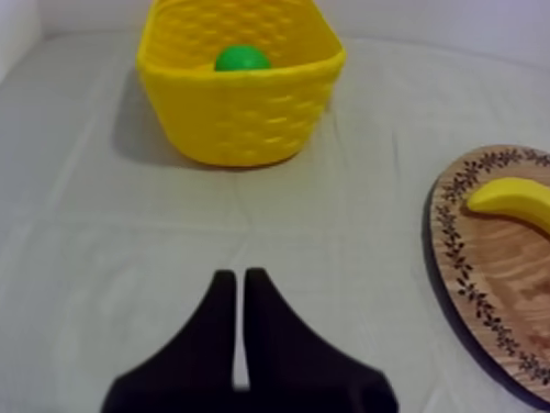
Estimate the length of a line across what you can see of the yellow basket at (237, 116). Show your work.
Real span: about 17.3 cm
Edge pixels: (143, 82), (333, 82)
Apparent span = 333 - 143 = 190 px
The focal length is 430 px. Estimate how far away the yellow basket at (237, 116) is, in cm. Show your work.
Distance from the camera = focal length * real span / apparent span = 430 * 17.3 / 190 = 39.2 cm
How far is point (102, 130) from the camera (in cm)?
49.0
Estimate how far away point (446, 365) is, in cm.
27.7
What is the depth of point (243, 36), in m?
0.525
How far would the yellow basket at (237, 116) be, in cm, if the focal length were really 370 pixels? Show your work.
Distance from the camera = focal length * real span / apparent span = 370 * 17.3 / 190 = 33.7 cm
